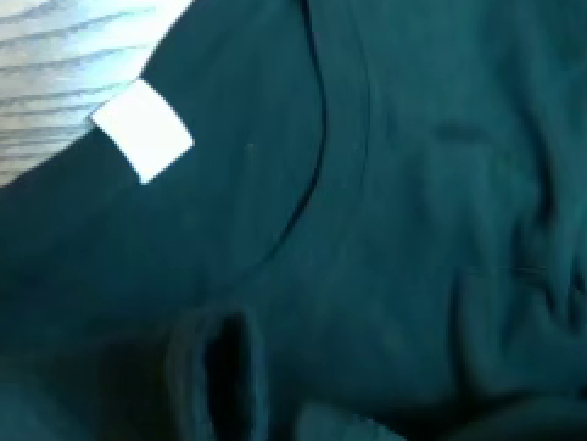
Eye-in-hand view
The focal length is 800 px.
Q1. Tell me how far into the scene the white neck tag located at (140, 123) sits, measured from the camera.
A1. ~31.6 cm

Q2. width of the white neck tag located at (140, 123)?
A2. ~3.4 cm

